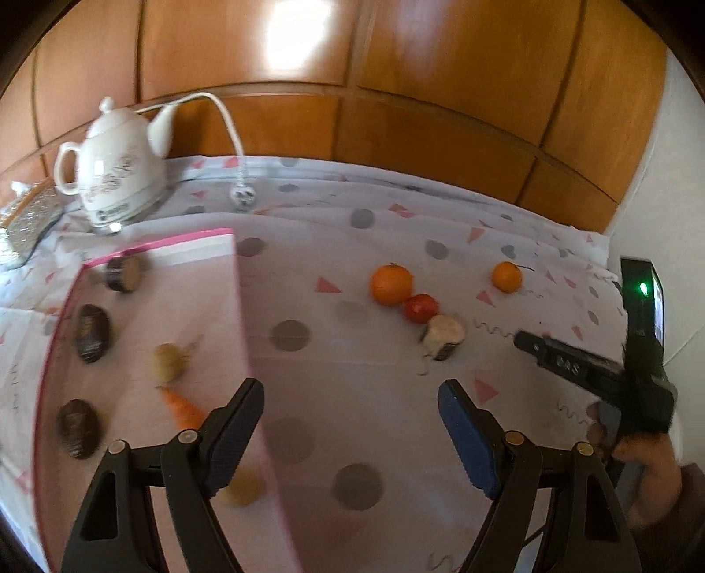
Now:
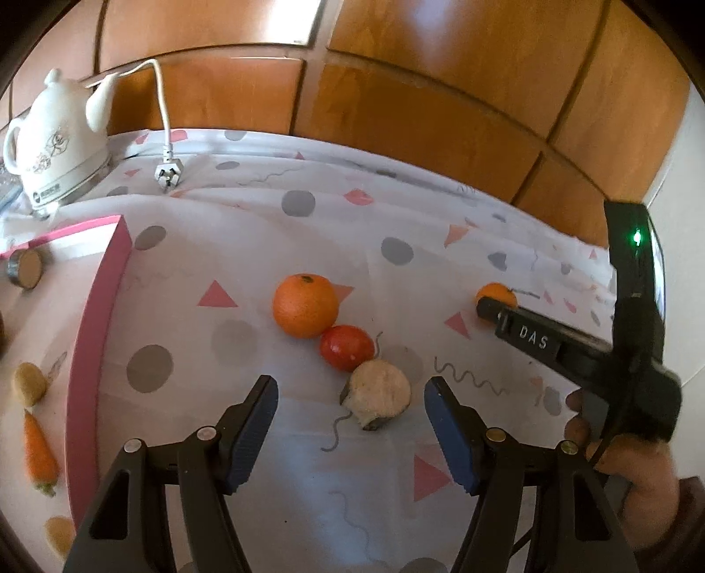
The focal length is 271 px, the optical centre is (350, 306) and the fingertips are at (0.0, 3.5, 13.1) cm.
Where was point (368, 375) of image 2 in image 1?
[438, 323]
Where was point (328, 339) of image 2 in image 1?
[411, 304]
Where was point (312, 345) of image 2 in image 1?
[399, 309]
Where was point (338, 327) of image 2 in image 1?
[416, 296]
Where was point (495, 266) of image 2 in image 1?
[506, 255]
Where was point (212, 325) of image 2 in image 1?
[330, 304]
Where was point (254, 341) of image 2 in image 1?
[364, 311]
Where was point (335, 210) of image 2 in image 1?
[389, 222]
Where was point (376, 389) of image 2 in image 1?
[446, 330]
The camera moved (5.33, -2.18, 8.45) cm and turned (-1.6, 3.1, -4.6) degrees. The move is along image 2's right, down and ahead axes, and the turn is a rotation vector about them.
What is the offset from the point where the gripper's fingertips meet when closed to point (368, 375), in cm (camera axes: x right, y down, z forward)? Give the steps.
In image 1: (438, 323)
Lens distortion: too large to triangulate
Depth by eye ≈ 13.5 cm
Right of the camera = (x - centre x) * depth / focal length = (368 - 350) * 13.5 / 271 = 0.9 cm
Down from the camera = (y - centre y) * depth / focal length = (375 - 306) * 13.5 / 271 = 3.4 cm
Offset = (right, down, depth) - fingertips = (0.9, 3.4, 13.5) - (0.0, 3.5, 13.1) = (0.9, -0.1, 0.4) cm
Between the fingers? yes
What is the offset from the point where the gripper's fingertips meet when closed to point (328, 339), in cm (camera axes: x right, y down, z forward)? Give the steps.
In image 1: (411, 304)
Lens distortion: small
With the camera's turn undone = (411, 304) rotated by (1.6, -3.1, 4.6) degrees = (396, 301)
Shift in x = 396 - 328 = 68 px
Pixels from centre = 396 - 350 = 46 px
Depth = (focal length * move right - pixels from centre * move ahead) / shift = (271 * 5.33 - 46 * 8.45) / 68 = (1444.43 - 388.7) / 68 = 1055.73 / 68 = 15.5 cm
Right of the camera = (x - centre x) * depth / focal length = (328 - 350) * 15.5 / 271 = -1.3 cm
Down from the camera = (y - centre y) * depth / focal length = (339 - 306) * 15.5 / 271 = 1.9 cm
Offset = (right, down, depth) - fingertips = (-1.3, 1.9, 15.5) - (0.0, 3.5, 13.1) = (-1.3, -1.6, 2.4) cm
Between the fingers? no
